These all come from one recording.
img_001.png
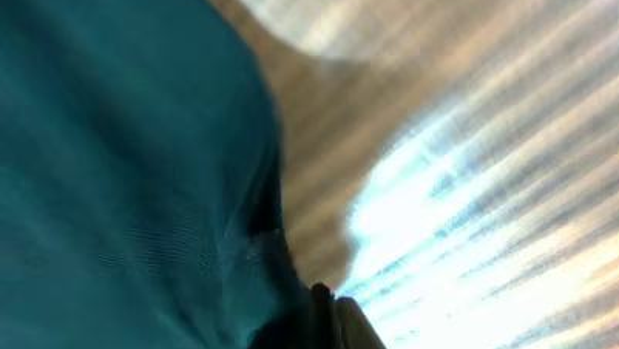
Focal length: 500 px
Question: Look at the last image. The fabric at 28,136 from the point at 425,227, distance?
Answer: ~9 centimetres

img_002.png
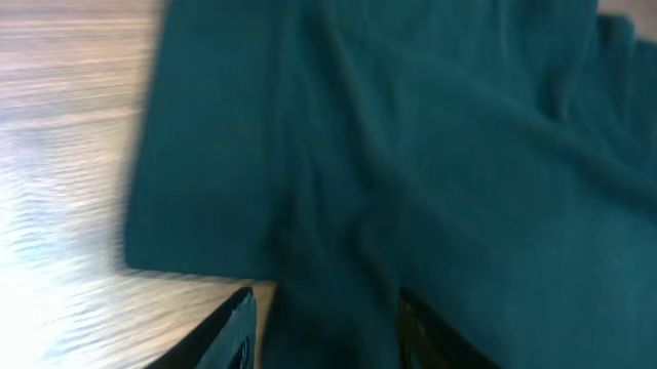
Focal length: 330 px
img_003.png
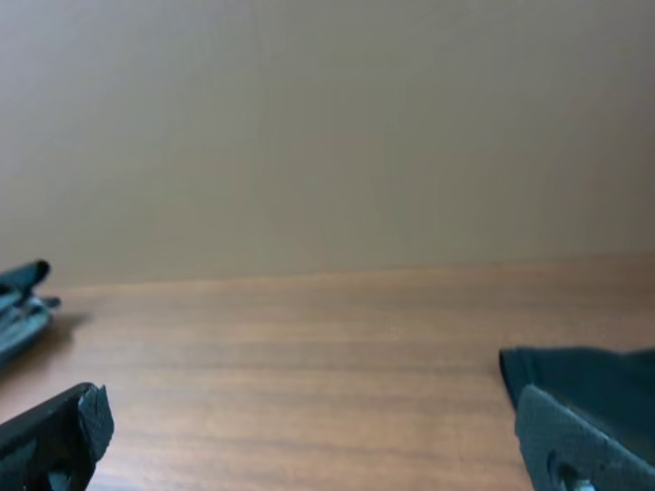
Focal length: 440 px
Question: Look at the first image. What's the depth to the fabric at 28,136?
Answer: ~11 centimetres

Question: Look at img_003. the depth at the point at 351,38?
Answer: ~52 centimetres

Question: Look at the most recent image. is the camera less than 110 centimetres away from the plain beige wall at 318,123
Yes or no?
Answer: yes

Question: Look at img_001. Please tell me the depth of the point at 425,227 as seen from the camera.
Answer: ~11 centimetres

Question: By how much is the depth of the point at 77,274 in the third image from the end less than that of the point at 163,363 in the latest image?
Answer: 38 centimetres

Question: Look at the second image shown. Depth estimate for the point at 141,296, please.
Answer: ~13 centimetres

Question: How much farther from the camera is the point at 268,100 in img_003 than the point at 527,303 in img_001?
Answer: 46 centimetres

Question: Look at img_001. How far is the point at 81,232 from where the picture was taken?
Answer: ~12 centimetres

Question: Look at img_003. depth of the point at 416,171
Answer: ~58 centimetres

